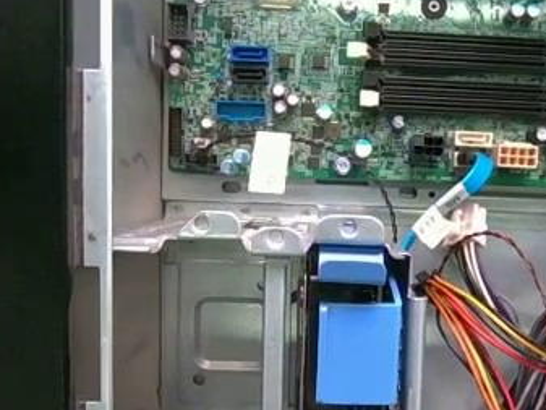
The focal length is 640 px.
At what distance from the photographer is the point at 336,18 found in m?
0.299

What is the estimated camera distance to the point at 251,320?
1.053 ft

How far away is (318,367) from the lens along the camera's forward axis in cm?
16.1

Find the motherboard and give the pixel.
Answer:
(447, 0)

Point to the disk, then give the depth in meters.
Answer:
(358, 349), 0.160 meters

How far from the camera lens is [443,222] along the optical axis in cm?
24.8

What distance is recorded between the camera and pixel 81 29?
0.152 meters

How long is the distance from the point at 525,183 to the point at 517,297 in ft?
0.189

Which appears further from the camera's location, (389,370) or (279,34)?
(279,34)

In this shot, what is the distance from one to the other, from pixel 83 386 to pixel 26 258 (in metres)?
0.033

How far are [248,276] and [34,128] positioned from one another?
0.184 m

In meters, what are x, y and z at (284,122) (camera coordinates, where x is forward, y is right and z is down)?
(0.300, 0.006, -0.038)

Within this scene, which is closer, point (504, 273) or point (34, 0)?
point (34, 0)

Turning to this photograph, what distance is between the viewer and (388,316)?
0.525ft

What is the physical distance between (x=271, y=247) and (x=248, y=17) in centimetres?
17.0

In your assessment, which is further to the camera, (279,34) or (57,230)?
(279,34)

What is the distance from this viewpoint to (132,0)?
0.258 metres

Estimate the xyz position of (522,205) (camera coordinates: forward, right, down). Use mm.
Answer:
(304, 123, 0)

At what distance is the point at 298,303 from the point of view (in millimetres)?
168
